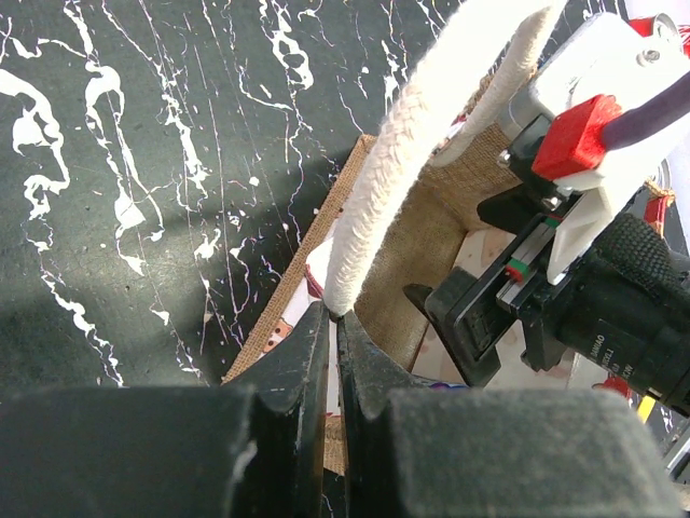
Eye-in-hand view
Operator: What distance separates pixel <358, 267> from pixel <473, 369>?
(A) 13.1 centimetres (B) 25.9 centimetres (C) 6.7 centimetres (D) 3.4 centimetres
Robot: A
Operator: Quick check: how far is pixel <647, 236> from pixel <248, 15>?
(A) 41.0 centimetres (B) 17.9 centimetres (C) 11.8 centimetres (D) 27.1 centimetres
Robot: D
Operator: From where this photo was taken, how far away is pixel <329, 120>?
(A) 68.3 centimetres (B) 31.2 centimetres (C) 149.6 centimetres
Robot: B
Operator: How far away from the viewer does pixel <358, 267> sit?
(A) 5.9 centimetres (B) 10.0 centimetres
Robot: B
